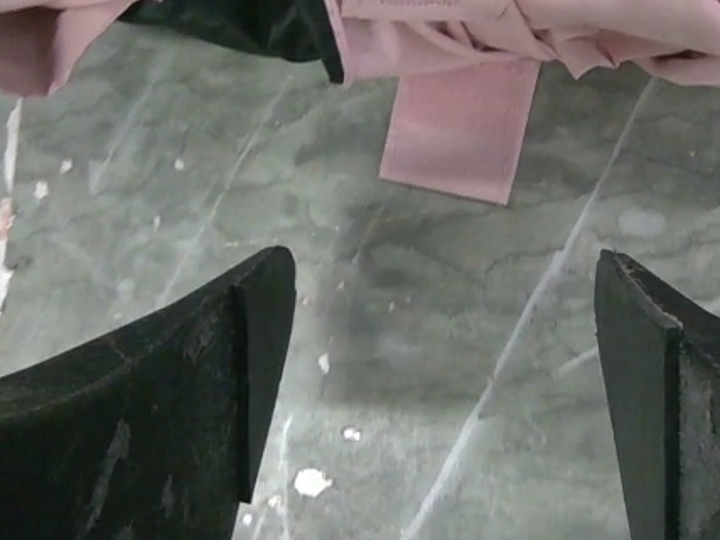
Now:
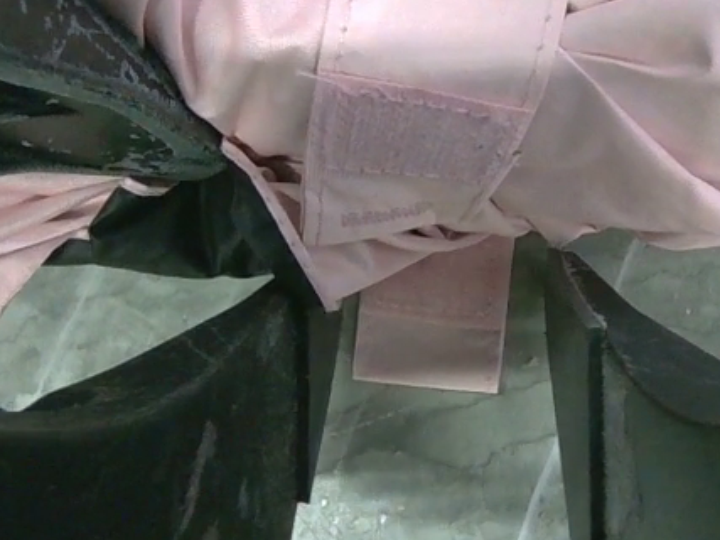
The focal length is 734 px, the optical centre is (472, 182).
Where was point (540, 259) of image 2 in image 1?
[561, 89]
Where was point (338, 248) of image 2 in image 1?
[371, 27]
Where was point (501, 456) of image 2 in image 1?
[503, 264]
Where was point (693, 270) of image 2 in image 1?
[702, 117]
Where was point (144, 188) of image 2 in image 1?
out of view
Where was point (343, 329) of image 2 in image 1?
[375, 134]
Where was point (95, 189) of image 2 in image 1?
out of view
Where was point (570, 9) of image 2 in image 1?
out of view
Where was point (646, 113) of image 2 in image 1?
out of view
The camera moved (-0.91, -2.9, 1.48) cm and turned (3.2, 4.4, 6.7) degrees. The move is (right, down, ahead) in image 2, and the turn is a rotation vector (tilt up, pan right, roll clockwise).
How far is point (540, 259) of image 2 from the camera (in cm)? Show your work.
In image 1: (561, 89)
Lens distortion: small
Without the rotation = (561, 89) rotated by (-3.2, -4.4, -6.7) degrees = (495, 124)
Disparity in y = 124 - 259 = -135 px
Pixels from centre = 124 - 182 = -58 px
Depth = (focal length * move down - pixels from centre * move ahead) / disparity = (734 * (-2.9) - (-58) * 1.48) / (-135) = (-2128.6 - (-85.84)) / (-135) = -2042.76 / (-135) = 15.1 cm
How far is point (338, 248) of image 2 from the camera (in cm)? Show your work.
In image 1: (371, 27)
Lens distortion: small
Without the rotation = (371, 27) rotated by (-3.2, -4.4, -6.7) degrees = (299, 84)
Disparity in y = 84 - 248 = -164 px
Pixels from centre = 84 - 182 = -98 px
Depth = (focal length * move down - pixels from centre * move ahead) / disparity = (734 * (-2.9) - (-98) * 1.48) / (-164) = (-2128.6 - (-145.04)) / (-164) = -1983.56 / (-164) = 12.1 cm
